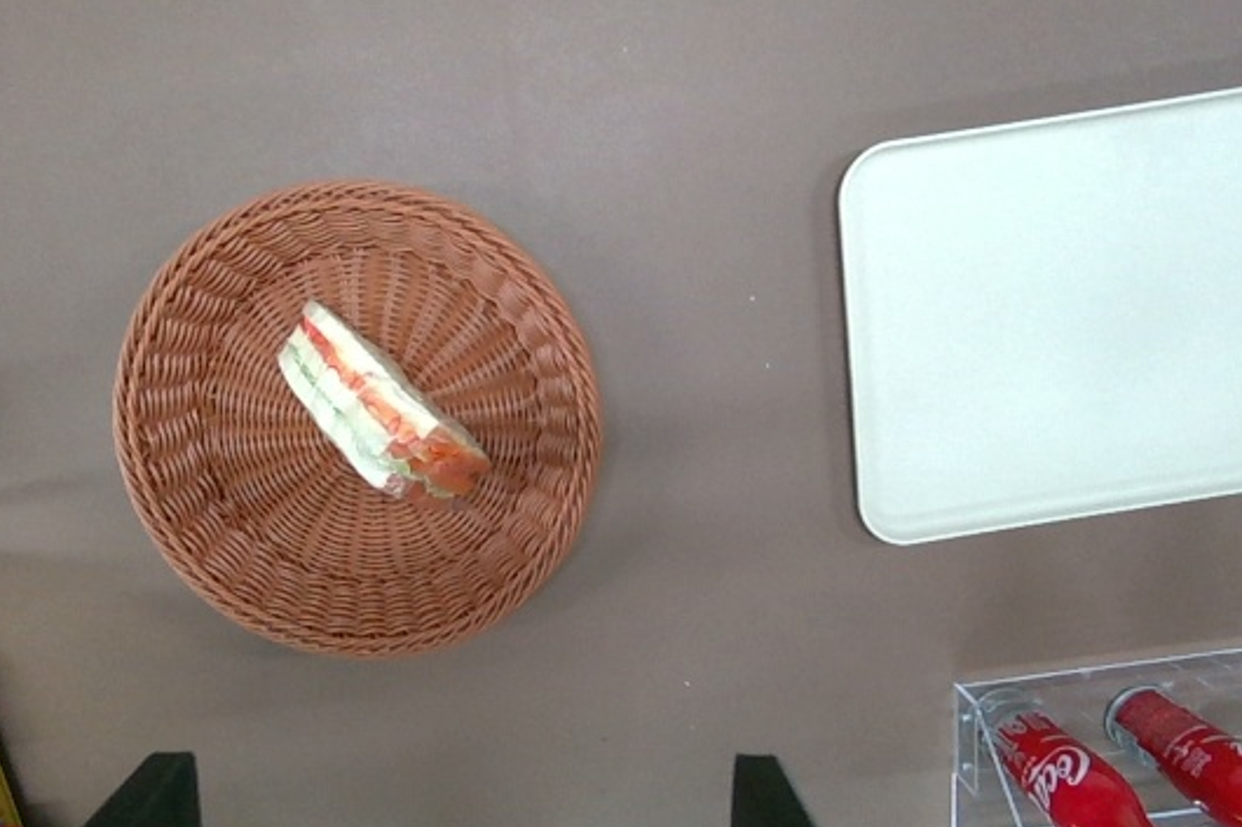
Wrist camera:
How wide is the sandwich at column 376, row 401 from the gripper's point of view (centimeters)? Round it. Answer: approximately 5 centimeters
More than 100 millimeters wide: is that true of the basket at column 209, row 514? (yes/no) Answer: yes
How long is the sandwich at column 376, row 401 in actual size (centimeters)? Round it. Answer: approximately 14 centimeters
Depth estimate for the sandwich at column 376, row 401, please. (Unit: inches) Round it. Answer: approximately 20 inches
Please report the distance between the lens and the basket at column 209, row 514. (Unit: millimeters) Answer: approximately 590 millimeters
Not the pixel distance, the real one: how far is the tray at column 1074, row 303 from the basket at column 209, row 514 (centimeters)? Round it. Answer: approximately 58 centimeters
